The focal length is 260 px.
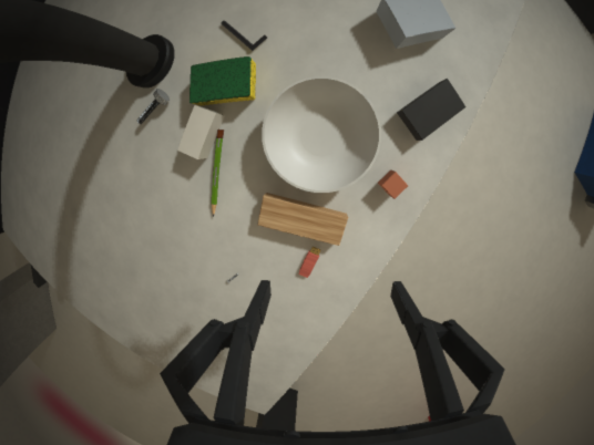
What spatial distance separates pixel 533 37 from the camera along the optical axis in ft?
2.083

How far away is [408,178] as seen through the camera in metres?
0.341

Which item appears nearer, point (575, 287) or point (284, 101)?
point (284, 101)

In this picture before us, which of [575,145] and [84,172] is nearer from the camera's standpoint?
[84,172]

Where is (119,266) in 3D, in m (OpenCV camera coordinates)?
(-0.368, 0.086, 0.434)

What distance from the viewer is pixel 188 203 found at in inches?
14.96

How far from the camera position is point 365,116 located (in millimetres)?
300

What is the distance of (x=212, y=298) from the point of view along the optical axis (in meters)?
0.430

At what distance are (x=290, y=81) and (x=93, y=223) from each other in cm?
46.1

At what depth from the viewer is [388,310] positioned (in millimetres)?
1136

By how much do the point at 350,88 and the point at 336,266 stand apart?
25.9 cm

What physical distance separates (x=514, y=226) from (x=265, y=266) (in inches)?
49.72

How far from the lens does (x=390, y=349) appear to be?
3.984ft

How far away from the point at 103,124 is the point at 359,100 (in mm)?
436

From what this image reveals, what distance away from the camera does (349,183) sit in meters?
0.309

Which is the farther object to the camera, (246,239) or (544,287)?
(544,287)

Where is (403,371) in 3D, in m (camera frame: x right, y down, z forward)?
(0.633, 0.907, 1.268)

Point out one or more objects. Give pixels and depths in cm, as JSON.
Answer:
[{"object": "sponge", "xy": [223, 81], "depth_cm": 29.0}, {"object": "pencil", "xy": [216, 169], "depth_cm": 35.1}, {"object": "bowl", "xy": [321, 134], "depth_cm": 33.0}, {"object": "block", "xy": [301, 218], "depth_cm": 34.6}, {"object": "plug", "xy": [309, 261], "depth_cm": 38.3}, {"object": "cube", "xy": [392, 184], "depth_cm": 31.9}]
